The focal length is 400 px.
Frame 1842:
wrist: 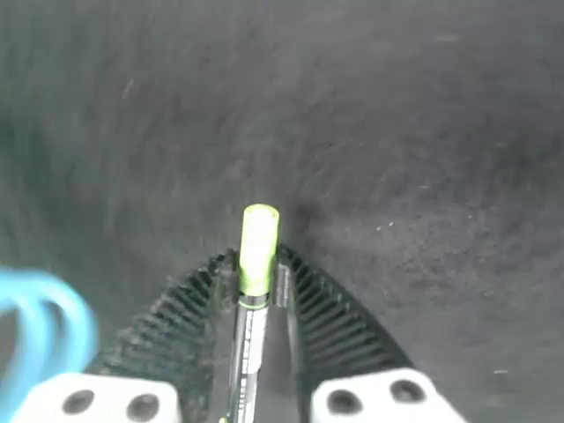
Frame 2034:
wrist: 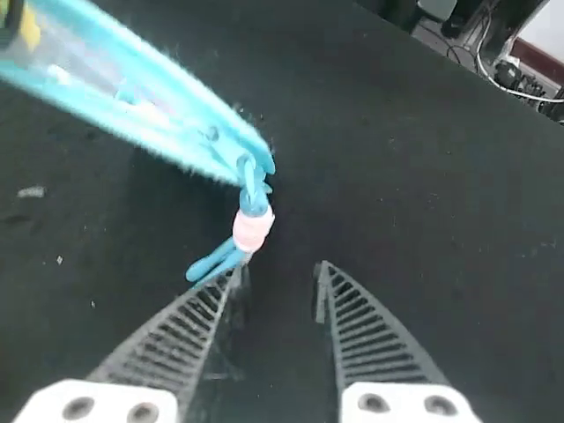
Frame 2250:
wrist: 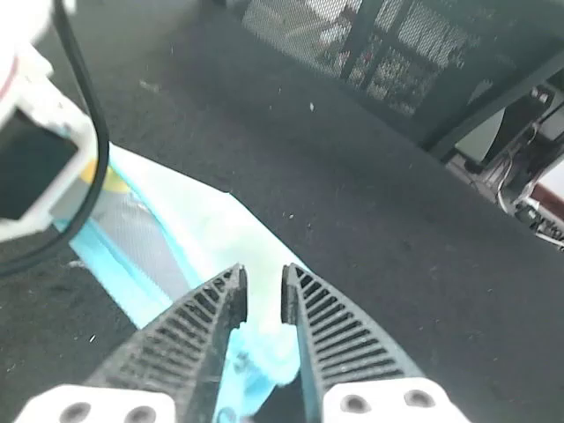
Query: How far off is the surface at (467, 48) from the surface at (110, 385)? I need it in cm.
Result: around 44.2 centimetres
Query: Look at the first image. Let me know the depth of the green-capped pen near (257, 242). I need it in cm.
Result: around 11.8 centimetres
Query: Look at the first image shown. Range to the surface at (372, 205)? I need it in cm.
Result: around 13.2 centimetres
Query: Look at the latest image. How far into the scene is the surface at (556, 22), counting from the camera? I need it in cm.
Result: around 33.4 centimetres
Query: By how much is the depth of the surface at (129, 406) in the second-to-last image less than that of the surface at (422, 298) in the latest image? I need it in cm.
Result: 27.5 centimetres
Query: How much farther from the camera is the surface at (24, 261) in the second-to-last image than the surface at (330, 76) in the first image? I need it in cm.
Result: 15.9 centimetres
